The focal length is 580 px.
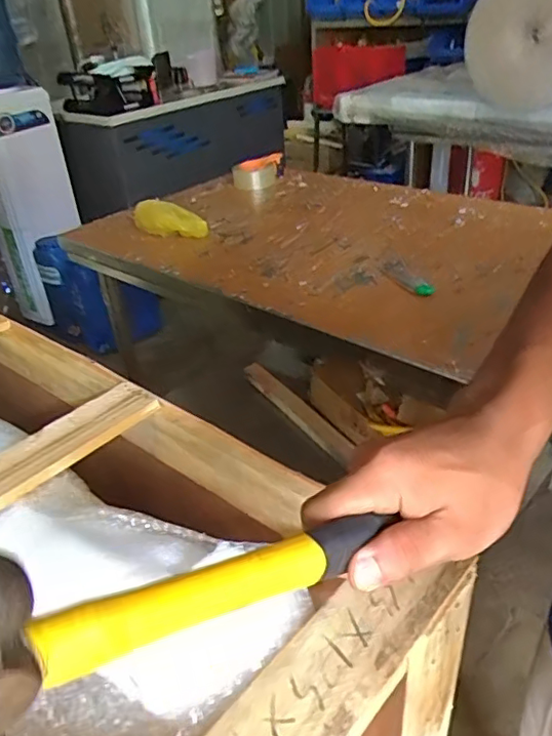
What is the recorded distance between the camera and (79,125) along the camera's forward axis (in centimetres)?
224.4

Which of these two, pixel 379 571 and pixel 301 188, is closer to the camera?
pixel 379 571

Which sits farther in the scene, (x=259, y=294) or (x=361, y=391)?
(x=361, y=391)

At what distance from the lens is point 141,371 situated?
2.370m

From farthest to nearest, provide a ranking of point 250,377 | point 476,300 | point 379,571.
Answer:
point 250,377 > point 476,300 > point 379,571

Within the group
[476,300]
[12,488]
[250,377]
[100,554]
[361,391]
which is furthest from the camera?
[250,377]

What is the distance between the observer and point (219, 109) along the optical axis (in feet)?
8.527

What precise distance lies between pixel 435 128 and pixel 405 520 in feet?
7.364

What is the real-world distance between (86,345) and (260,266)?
4.816 ft

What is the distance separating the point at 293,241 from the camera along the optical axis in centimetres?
130.8

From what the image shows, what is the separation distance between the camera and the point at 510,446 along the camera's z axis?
0.308 m

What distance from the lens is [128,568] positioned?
42.4 centimetres

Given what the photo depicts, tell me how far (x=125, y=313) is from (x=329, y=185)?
3.032ft

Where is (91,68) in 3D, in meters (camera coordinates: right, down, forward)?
(-0.656, -1.069, 2.076)

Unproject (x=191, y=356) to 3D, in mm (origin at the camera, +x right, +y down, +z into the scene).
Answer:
(-354, -49, 2436)

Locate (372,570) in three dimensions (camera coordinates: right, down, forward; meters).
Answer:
(0.044, 0.092, 0.265)

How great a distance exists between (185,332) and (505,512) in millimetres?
2160

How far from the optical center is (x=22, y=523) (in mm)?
503

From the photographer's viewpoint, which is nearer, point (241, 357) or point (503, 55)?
point (503, 55)

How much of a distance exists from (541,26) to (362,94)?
71.6cm

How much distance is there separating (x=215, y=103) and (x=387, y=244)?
5.442 ft

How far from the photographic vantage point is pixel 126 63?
2.140 meters

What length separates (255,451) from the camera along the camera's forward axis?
56.1 cm
